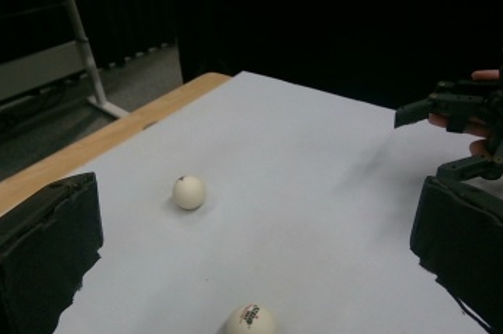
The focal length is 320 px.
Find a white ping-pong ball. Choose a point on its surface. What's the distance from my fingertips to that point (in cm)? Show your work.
Where the fingertips would meet: pixel (255, 192), depth ≈ 11.2 cm
White ping-pong ball: pixel (250, 323), depth ≈ 23.9 cm
Forward = object depth - fingertip depth = 23.9 - 11.2 = 12.7 cm
Right of the fingertips ≈ 0.9 cm
Down from the fingertips ≈ 10.7 cm
Total distance = √(forward² + right² + down²) = √(12.7² + 0.9² + 10.7²) = 16.6 cm
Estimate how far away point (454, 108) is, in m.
0.340
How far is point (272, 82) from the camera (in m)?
0.643
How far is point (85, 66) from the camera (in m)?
1.716
